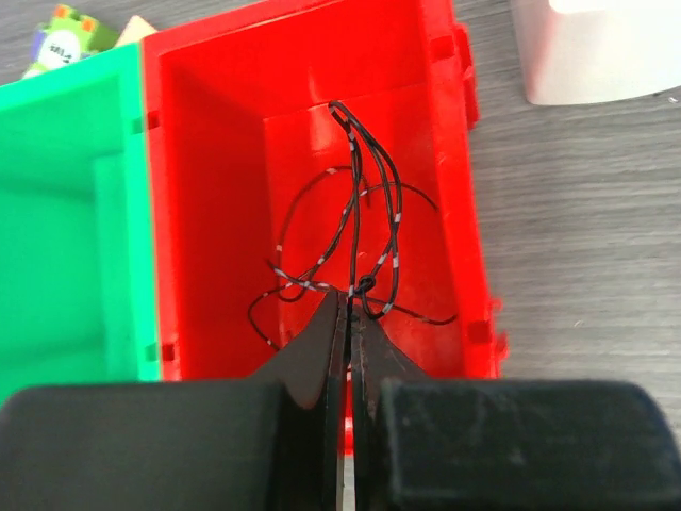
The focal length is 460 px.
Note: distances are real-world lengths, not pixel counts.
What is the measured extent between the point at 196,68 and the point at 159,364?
0.118 m

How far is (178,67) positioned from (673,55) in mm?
189

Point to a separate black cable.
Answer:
(397, 217)

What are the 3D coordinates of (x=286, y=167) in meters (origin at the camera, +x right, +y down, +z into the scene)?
(-0.028, -0.046, 0.244)

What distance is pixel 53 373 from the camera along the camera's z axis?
247 millimetres

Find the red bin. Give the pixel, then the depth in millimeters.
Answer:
(227, 192), 210 millimeters

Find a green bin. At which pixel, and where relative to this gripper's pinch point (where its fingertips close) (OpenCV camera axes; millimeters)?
(25, 213), offset (-168, -41, 96)

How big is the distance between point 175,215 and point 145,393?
0.153 meters

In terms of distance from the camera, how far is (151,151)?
0.586ft

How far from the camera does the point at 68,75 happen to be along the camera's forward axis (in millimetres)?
198

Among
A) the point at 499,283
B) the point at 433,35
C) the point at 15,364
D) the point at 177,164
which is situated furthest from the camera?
the point at 15,364

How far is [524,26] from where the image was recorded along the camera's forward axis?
0.183 meters

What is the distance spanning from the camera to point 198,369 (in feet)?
0.585

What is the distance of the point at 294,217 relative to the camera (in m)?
0.242

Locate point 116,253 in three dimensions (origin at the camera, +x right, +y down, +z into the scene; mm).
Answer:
(-135, -1, 283)

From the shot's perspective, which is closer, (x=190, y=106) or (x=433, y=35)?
(x=433, y=35)

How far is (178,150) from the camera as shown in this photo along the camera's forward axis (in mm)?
182

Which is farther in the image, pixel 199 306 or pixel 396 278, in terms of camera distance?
pixel 396 278

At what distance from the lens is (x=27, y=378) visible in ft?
0.768

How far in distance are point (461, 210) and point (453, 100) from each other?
1.35 inches
